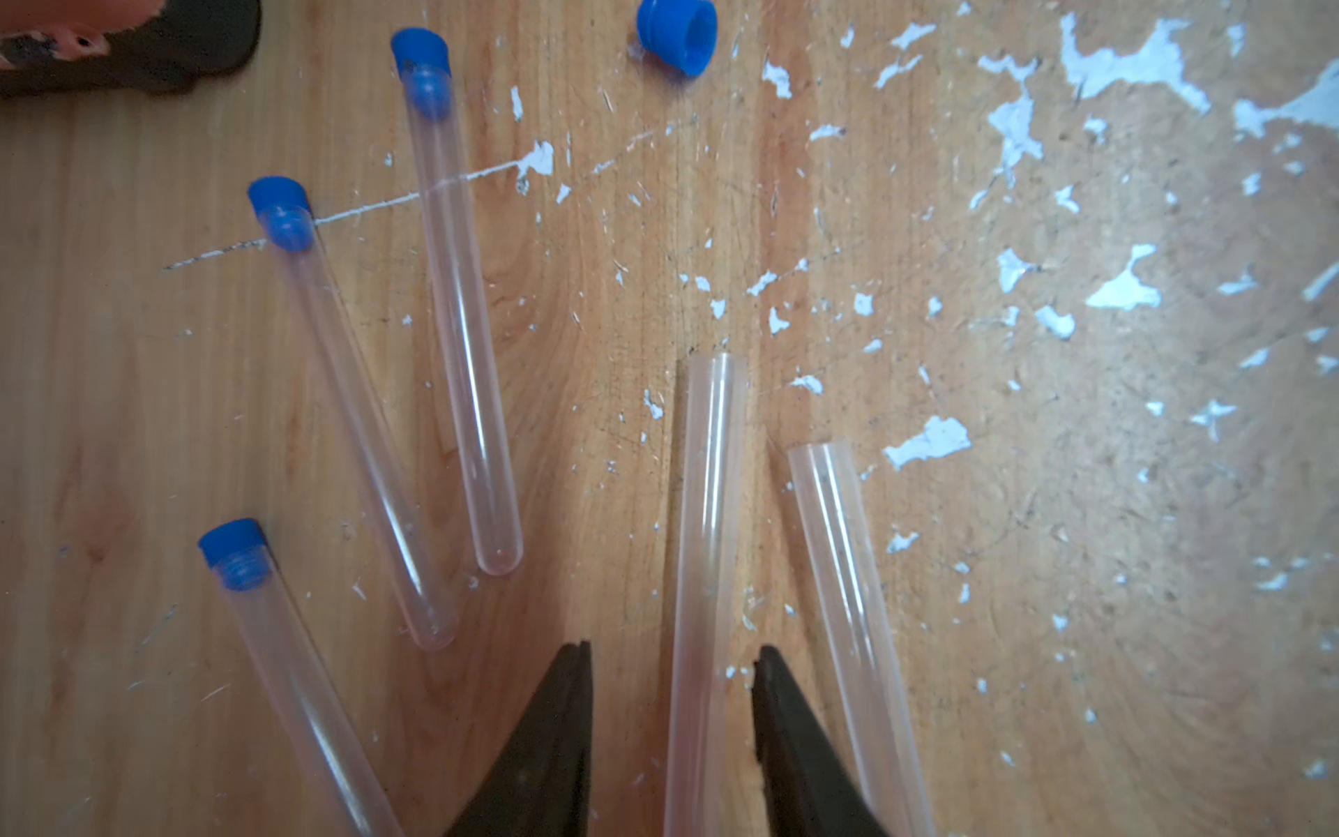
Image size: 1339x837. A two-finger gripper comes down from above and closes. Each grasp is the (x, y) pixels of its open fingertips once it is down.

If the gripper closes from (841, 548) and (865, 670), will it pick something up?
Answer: No

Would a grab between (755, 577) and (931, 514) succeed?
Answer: Yes

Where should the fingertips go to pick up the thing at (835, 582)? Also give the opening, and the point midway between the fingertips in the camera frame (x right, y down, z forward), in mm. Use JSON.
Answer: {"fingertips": [[770, 573], [921, 550]], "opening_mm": 38, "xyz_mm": [43, 38, 122]}

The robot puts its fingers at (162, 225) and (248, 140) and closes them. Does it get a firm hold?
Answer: No

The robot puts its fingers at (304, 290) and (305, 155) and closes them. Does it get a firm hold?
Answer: Yes

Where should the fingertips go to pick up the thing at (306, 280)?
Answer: [[262, 244], [337, 231]]

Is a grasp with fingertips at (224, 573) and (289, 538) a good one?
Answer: Yes

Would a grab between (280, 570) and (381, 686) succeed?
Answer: No

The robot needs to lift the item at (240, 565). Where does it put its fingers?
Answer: [[211, 502], [301, 606]]

